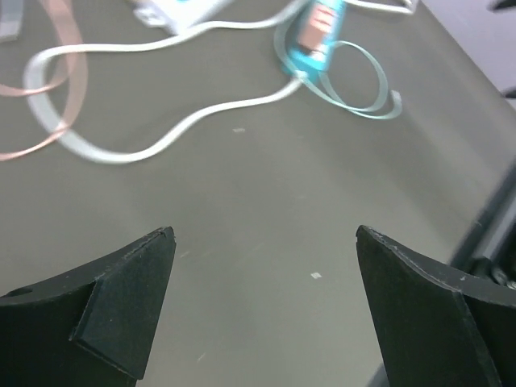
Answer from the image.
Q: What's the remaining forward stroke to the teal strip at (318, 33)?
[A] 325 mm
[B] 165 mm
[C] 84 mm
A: [A] 325 mm
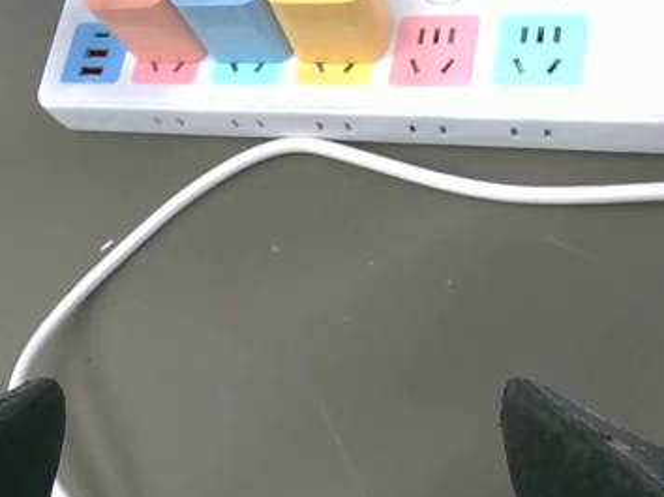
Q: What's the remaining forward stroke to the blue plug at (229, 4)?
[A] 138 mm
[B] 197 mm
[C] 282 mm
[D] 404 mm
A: [B] 197 mm
